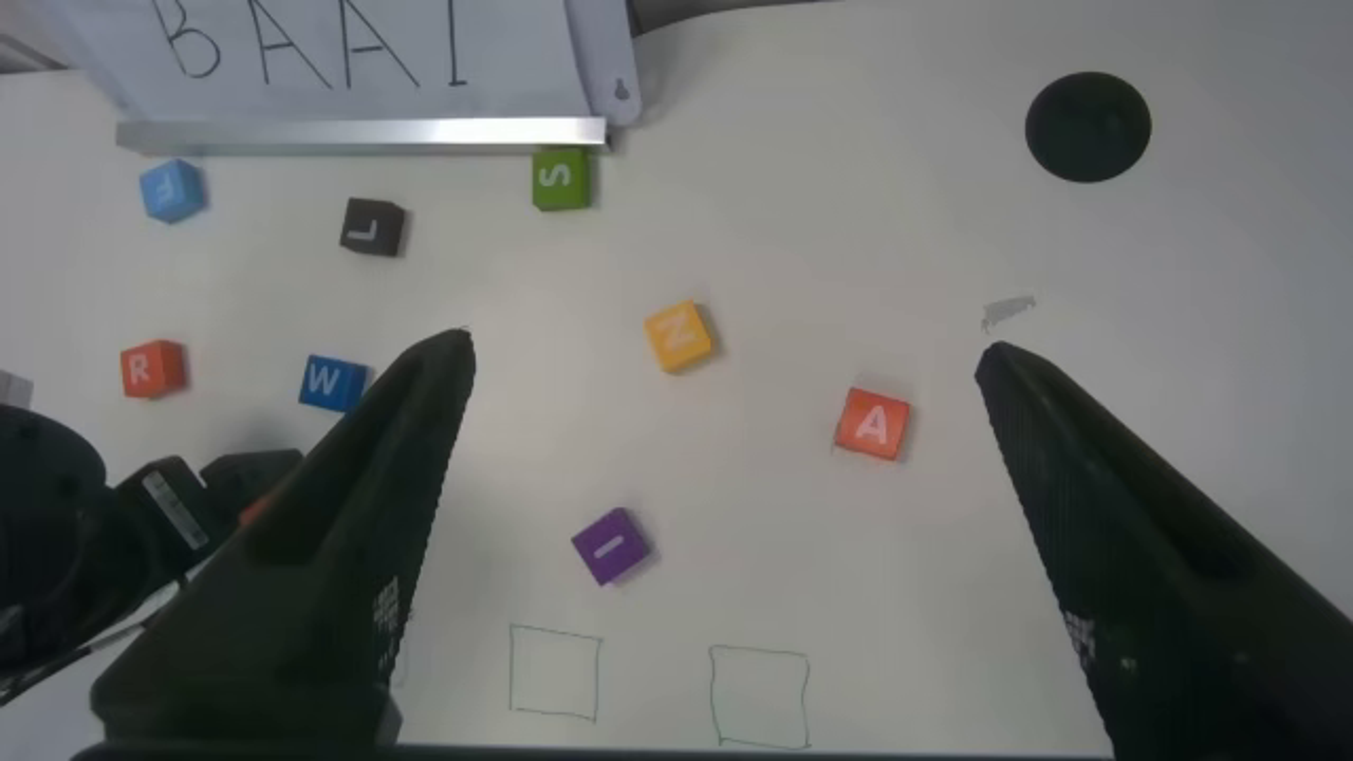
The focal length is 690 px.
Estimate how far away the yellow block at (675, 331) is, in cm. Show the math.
Actual size: about 3.2 cm
Opposite edges: (665, 309), (690, 362)
Size in pixels = sqrt((690 - 665)^2 + (362 - 309)^2) = 59 px
Depth = focal length * actual size / size in pixels = 690 * 3.2 / 59 = 37.4 cm
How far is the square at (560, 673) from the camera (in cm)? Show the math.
Actual size: about 4.8 cm
Opposite edges: (511, 666), (596, 679)
Size in pixels = sqrt((596 - 511)^2 + (679 - 666)^2) = 86 px
Depth = focal length * actual size / size in pixels = 690 * 4.8 / 86 = 38.5 cm
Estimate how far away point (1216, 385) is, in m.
0.328
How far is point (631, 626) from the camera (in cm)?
36.6
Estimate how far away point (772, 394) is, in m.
0.365
